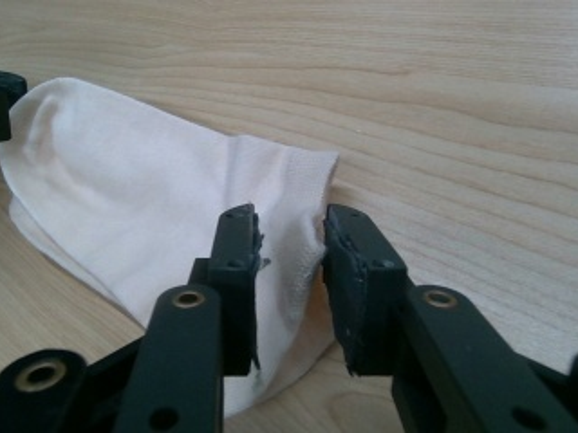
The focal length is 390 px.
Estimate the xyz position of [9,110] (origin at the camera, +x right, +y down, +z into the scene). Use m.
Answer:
(-0.143, -0.054, 0.190)

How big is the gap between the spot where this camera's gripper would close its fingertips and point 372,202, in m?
0.046

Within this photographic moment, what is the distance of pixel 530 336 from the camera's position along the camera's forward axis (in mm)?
112

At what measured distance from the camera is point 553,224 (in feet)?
0.405

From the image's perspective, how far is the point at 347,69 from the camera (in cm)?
18.1

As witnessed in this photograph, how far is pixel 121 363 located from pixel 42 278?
0.496 ft

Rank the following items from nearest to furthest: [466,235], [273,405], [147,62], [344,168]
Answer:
[273,405] < [466,235] < [344,168] < [147,62]

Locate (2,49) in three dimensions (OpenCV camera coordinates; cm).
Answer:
(-25.4, -14.9, 32.8)

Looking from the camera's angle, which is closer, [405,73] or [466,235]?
[466,235]

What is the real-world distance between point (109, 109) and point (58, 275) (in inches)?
3.34

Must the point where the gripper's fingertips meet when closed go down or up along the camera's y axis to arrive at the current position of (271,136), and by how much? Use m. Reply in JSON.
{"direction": "up", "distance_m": 0.042}

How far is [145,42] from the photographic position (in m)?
0.252

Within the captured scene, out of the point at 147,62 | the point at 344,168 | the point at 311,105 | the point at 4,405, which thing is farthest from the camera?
the point at 147,62

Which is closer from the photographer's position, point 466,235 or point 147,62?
point 466,235

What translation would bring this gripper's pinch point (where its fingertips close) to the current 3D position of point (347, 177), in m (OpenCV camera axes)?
(0.022, -0.021, 0.041)

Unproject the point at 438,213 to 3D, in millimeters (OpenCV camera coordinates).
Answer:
(50, -1, 136)

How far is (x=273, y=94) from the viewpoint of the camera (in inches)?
7.42

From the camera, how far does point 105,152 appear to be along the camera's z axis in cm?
18.1

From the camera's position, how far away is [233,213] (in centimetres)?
9.6

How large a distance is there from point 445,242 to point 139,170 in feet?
0.423

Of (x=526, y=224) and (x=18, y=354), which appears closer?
(x=526, y=224)

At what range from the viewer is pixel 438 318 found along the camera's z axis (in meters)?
0.065

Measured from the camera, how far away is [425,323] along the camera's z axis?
64 mm

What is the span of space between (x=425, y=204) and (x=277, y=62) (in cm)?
10.9

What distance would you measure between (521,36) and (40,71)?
30.8 centimetres

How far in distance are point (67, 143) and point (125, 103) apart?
1.36 inches

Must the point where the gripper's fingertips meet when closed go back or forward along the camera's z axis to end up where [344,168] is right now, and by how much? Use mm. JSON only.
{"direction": "forward", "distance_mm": 43}
